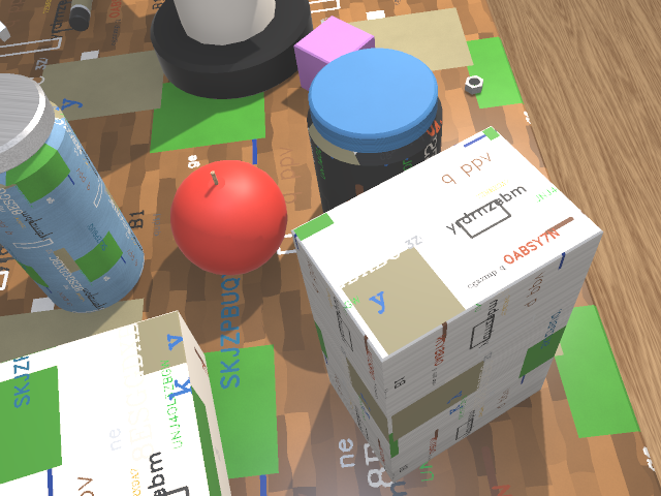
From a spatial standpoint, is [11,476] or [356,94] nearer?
[11,476]

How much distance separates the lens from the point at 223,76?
522 millimetres

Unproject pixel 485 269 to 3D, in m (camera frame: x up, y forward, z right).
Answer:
(-0.008, 0.251, 0.058)

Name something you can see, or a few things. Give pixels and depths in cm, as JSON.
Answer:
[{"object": "jar", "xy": [371, 121], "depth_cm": 36.4}, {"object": "box", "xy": [444, 295], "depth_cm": 24.6}, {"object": "nut", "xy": [473, 82], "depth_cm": 52.5}]

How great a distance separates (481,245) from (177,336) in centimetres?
18.0

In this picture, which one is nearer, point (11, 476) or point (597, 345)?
point (11, 476)

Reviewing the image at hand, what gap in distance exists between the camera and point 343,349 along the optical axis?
11.67 inches

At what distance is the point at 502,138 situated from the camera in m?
0.286

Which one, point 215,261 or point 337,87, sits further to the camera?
point 215,261

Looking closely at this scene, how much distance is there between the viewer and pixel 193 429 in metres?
0.328

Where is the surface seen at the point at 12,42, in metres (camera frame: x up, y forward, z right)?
(0.190, 0.620, -0.294)

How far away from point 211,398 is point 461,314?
20.2cm

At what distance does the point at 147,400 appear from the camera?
0.339 metres

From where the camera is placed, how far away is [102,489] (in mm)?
316

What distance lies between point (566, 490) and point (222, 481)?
0.181m

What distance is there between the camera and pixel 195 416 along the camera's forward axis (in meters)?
0.332

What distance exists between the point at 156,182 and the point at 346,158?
7.47 inches

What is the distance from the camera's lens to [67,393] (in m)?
0.346
